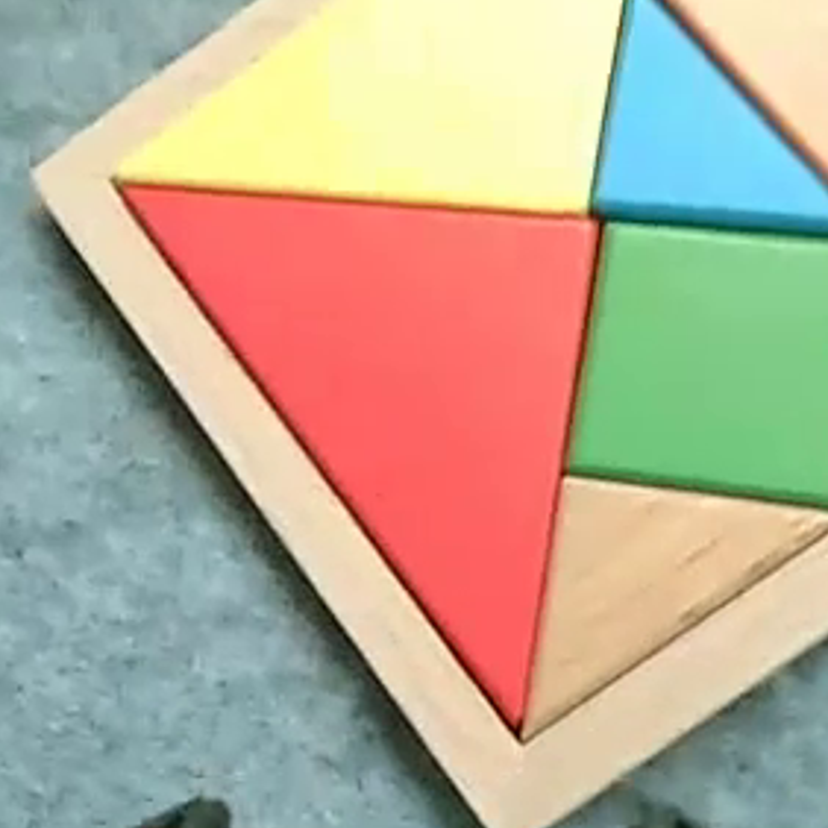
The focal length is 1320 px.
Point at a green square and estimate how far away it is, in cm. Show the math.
Position in the image: (723, 365)
Edge pixels: (709, 492), (744, 234)
Size in the image = √((744 − 709)² + (492 − 234)²) = 260 px
Real size ≈ 3.4 cm
Depth = focal length × real size ÷ size in the image = 1320 × 3.4 ÷ 260 = 17.3 cm
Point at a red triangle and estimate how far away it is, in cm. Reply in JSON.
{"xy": [400, 371], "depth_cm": 17.6}
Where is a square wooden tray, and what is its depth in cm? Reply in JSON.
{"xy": [303, 488], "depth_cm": 17.7}
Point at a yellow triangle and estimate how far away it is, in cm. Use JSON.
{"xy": [459, 63], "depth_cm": 18.0}
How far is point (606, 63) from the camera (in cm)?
17.6
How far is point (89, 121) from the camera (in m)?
0.202
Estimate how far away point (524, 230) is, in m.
0.175
